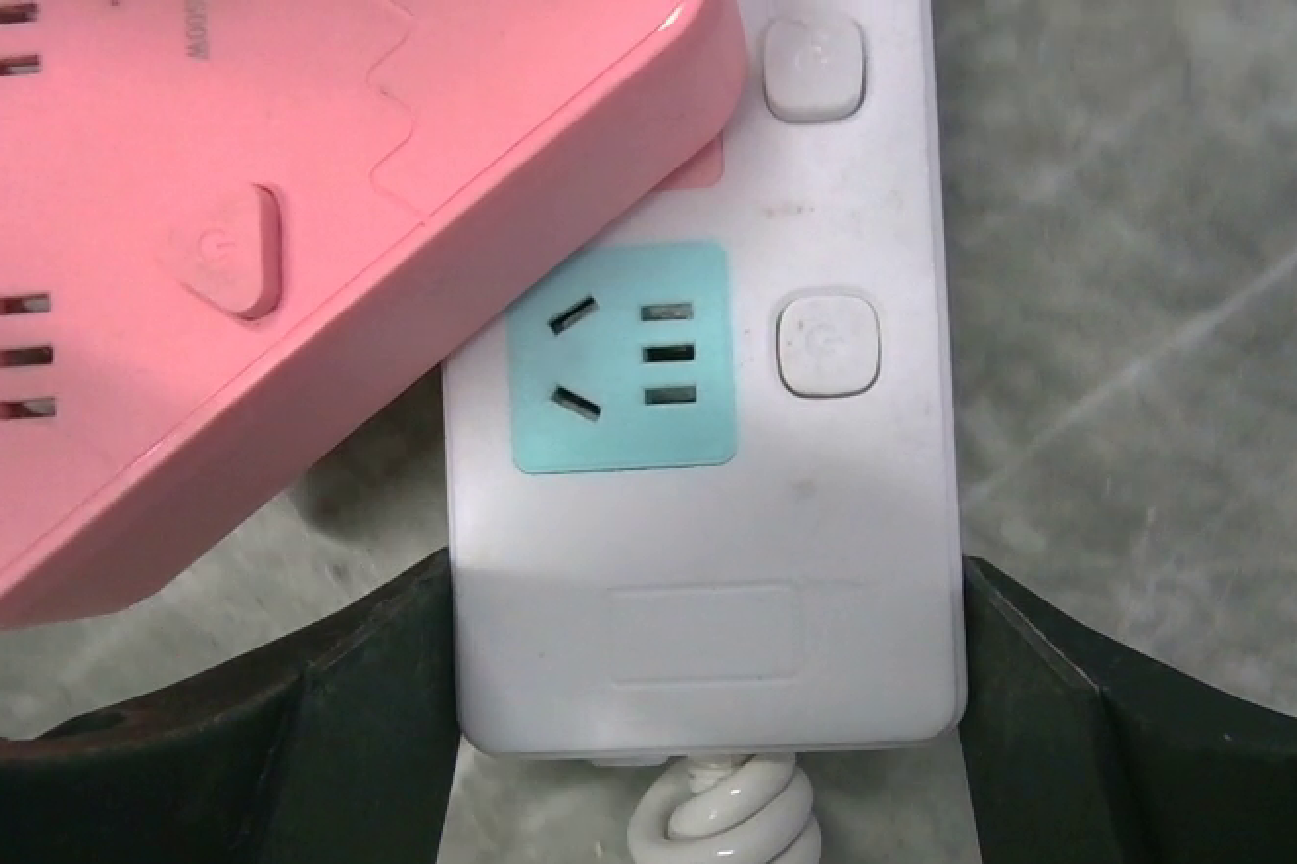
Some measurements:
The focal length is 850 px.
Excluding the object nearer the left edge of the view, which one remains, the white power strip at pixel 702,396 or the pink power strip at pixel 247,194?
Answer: the white power strip
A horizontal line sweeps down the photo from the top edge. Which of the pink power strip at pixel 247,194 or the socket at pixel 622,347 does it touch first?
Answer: the pink power strip
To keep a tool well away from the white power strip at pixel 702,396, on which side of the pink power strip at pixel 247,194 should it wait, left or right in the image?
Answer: left
